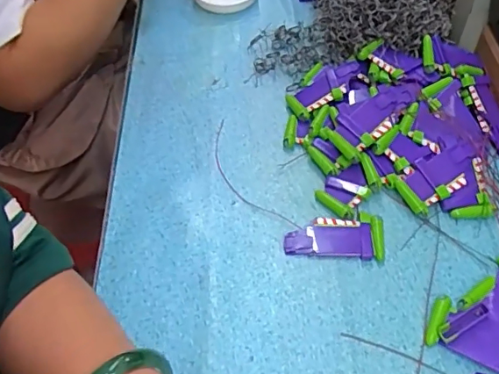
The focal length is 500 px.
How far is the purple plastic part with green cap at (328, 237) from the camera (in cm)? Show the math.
Edges: (284, 235), (384, 243)
Real size ≈ 9.2 cm
Size in the image = √((384 − 284)² + (243 − 235)²) = 100 px
Distance = focal length × real size / size in the image = 500 × 9.2 / 100 = 46.0 cm
